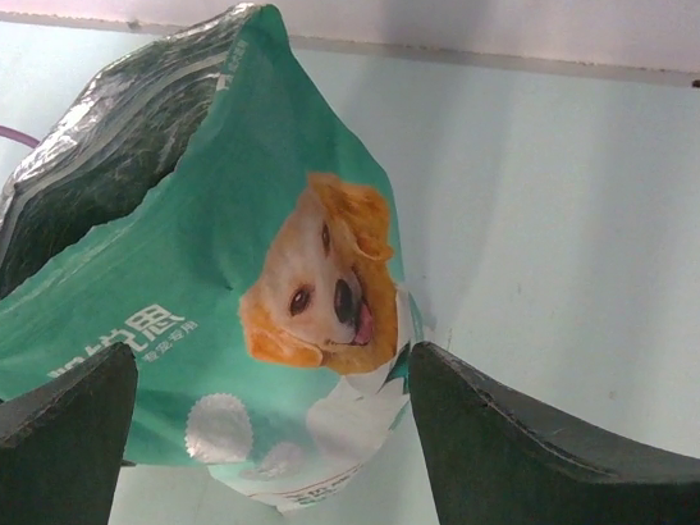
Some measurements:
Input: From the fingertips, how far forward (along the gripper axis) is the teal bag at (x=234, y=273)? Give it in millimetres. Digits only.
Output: 65
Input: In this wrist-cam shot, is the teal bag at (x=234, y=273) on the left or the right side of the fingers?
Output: left
